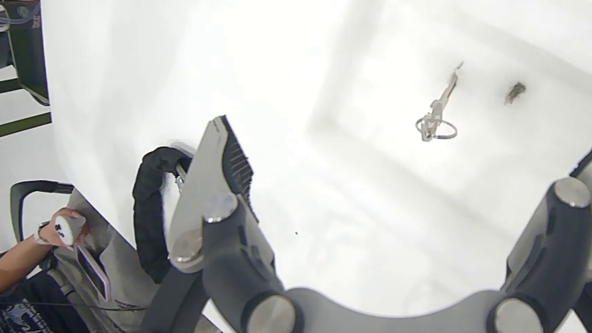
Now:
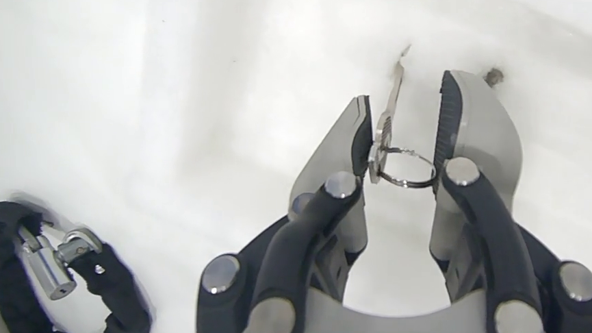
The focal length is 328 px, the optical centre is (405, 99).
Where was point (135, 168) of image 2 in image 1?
[272, 131]
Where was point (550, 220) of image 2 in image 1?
hidden
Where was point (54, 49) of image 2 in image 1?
[237, 46]
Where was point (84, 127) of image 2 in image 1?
[245, 99]
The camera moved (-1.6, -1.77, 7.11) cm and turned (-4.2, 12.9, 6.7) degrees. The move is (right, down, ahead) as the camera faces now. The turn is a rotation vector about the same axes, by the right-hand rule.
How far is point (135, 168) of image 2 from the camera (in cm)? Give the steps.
In image 1: (272, 131)
Lens distortion: too large to triangulate
Depth by eye ≈ 20.4 cm
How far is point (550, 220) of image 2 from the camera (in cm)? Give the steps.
In image 1: hidden, so can't triangulate
Depth by eye ≈ 15.2 cm
